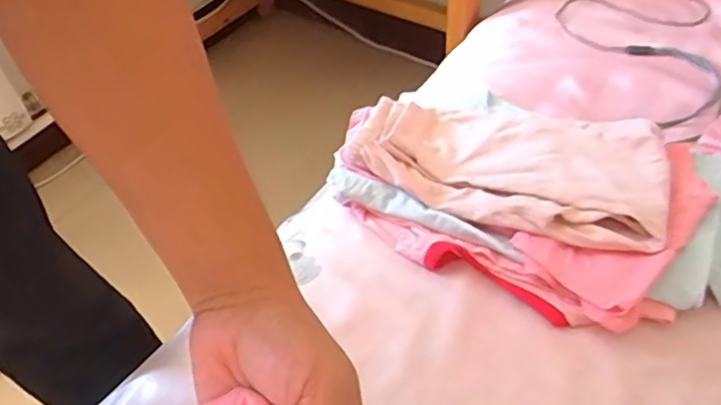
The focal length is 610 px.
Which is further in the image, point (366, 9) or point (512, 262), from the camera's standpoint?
point (366, 9)

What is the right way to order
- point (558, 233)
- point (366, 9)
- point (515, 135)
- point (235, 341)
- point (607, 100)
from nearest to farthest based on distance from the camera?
point (235, 341)
point (558, 233)
point (515, 135)
point (607, 100)
point (366, 9)

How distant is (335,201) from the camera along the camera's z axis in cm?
69.2

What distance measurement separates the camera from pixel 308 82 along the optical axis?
6.665 ft

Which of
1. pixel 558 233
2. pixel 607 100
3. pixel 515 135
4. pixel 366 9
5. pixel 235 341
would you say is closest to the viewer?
pixel 235 341

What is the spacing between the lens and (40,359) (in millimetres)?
627

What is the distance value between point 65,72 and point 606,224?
47.7 cm

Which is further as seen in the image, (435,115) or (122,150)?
(435,115)

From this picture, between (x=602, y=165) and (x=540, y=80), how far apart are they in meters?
0.207

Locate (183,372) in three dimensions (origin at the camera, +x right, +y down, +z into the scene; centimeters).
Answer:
(-16.3, 15.6, 56.4)

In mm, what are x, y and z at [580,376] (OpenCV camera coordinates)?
(193, 152, 536)

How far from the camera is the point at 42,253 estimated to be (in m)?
0.584

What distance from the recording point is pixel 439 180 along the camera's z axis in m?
0.654

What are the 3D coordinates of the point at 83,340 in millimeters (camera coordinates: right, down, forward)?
(-276, 138, 612)

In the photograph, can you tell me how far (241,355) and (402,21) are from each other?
4.693 feet

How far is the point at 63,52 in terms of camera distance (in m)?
0.312

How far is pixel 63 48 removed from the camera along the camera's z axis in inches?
12.24

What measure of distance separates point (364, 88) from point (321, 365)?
1678 millimetres

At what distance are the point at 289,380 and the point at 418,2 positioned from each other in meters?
1.403

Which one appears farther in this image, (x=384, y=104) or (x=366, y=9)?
(x=366, y=9)

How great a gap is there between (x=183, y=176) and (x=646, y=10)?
0.805 m

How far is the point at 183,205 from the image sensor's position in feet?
1.074

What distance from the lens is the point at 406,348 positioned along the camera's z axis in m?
0.563
